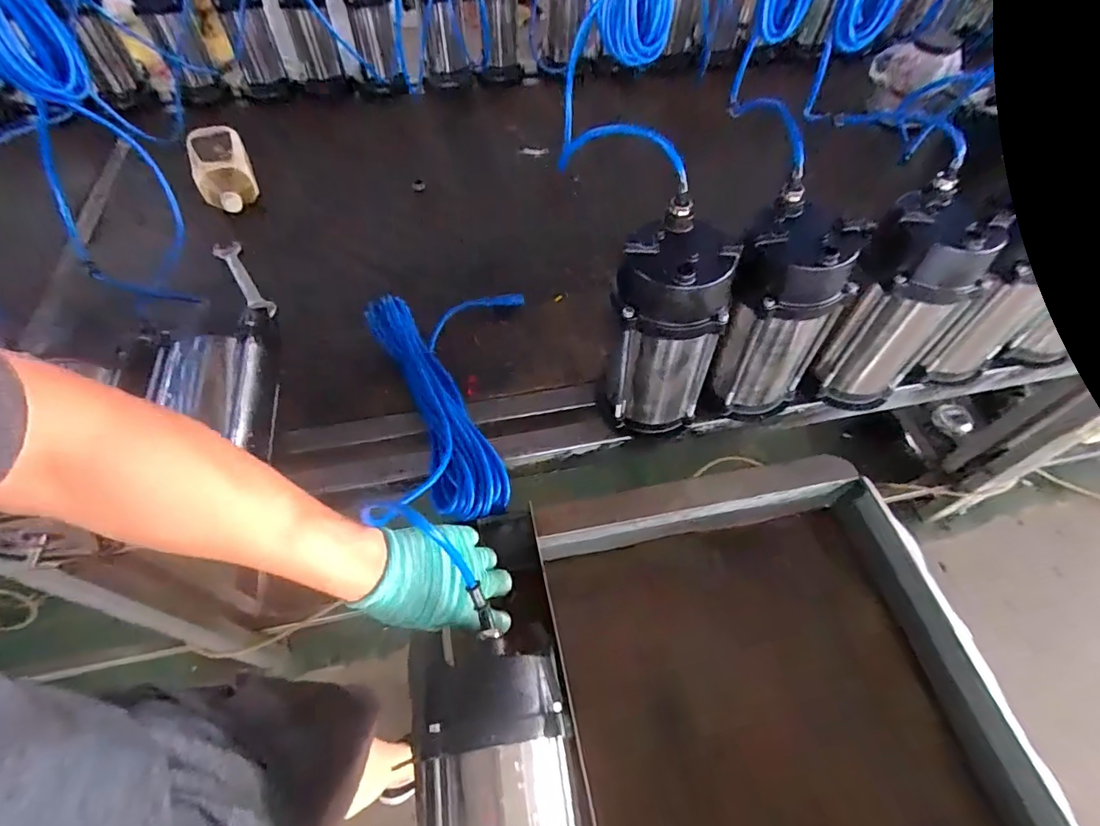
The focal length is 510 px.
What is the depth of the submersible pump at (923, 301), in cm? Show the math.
Endpoints: (970, 203), (826, 399)
Physical span ≈ 29.5 cm
Span in the image = √((970 − 826)² + (399 − 203)²) = 243 px
Distance = focal length × physical span / span in the image = 510 × 29.5 / 243 = 61.9 cm
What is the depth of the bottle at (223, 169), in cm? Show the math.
Endpoints: (207, 127), (235, 214)
Physical span ≈ 16.5 cm
Span in the image = √((235 − 207)² + (214 − 127)²) = 91 px
Distance = focal length × physical span / span in the image = 510 × 16.5 / 91 = 92.5 cm
